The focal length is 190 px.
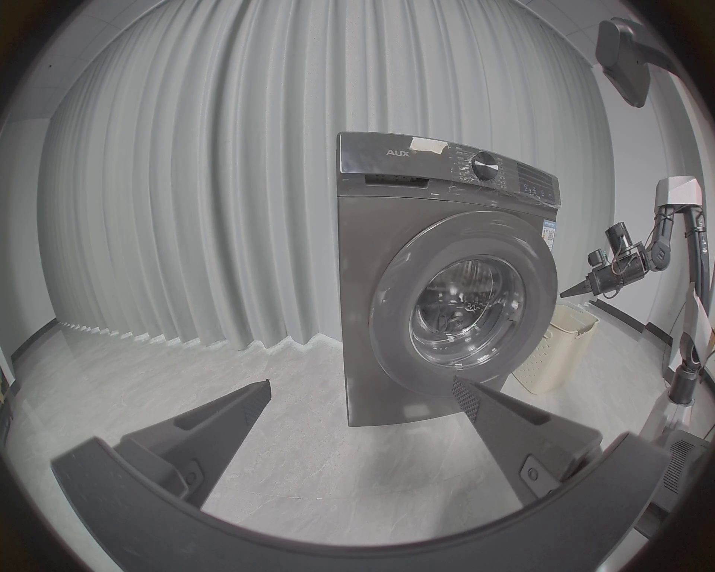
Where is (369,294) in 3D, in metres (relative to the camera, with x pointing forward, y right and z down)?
(0.407, 0.029, 0.019)

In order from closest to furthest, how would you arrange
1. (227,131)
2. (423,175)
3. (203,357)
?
(423,175), (227,131), (203,357)

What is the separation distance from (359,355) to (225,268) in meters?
0.801

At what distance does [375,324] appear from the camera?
1.326 feet

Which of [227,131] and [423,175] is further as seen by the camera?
[227,131]

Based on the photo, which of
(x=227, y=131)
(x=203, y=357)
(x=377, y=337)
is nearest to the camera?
(x=377, y=337)

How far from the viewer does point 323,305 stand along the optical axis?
1011 millimetres

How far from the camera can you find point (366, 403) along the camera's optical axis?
1.746 ft

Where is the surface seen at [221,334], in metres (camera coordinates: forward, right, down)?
(1.008, -0.809, 0.293)

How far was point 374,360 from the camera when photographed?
47.0 centimetres

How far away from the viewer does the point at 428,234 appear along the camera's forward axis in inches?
14.43

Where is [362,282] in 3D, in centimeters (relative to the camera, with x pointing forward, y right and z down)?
(39.6, 1.3, -0.8)

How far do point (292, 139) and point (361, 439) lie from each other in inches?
47.75

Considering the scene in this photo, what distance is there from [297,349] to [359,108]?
1229mm

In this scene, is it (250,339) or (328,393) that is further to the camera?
(250,339)

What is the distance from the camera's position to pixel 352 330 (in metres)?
0.436

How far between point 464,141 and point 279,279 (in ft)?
3.741

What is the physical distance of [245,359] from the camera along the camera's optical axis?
91.3cm

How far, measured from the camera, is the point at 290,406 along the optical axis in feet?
2.213

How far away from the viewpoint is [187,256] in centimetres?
79.8

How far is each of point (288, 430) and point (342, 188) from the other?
2.518 feet

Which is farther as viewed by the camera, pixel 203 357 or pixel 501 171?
pixel 203 357

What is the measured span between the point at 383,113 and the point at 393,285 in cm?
81.1
